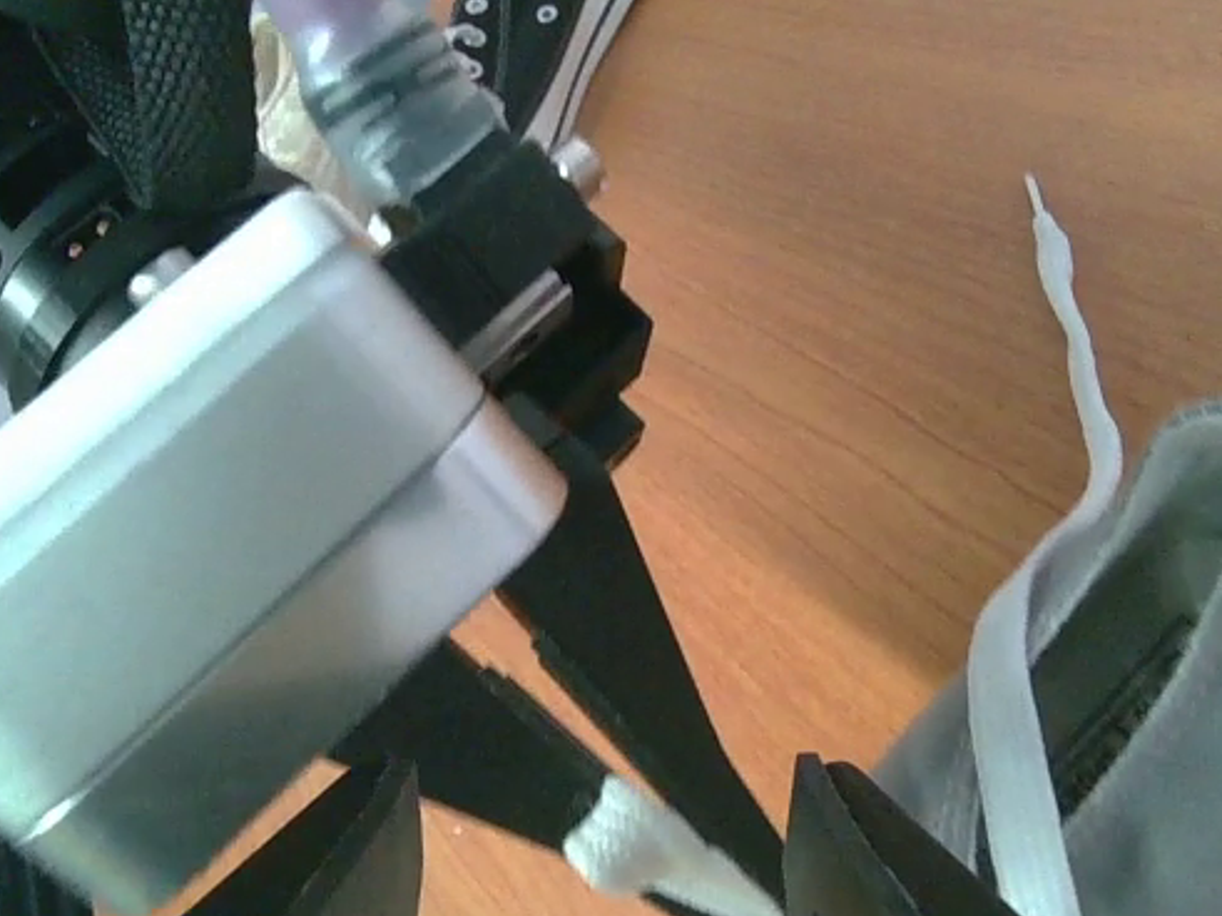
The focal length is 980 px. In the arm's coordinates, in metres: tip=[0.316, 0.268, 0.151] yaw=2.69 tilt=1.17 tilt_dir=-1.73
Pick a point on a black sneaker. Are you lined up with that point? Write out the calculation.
Black sneaker: at (531, 28)
Where the gripper would land, going straight down: (601, 814)
Gap right in the picture ≈ -0.105 m
Gap up in the picture ≈ 0.384 m
Picture right, in the arm's axes = (cos(yaw), sin(yaw)) = (cos(2.69), sin(2.69)) = (-0.900, 0.436)
Picture up, in the arm's axes = (-sin(yaw), cos(yaw)) = (-0.436, -0.900)
Move = gap right · picture right + gap up · picture up = -0.105 · (-0.900, 0.436) + 0.384 · (-0.436, -0.900) = (-0.073, -0.391) m
Goal = tip + move = (0.316, 0.268) + (-0.073, -0.391) = (0.243, -0.123) m
Length of the move = √((-0.073)² + (-0.391)²) = 0.398 m
Lined up (within 0.02 m)? 0.398 ≥ 0.02, so no
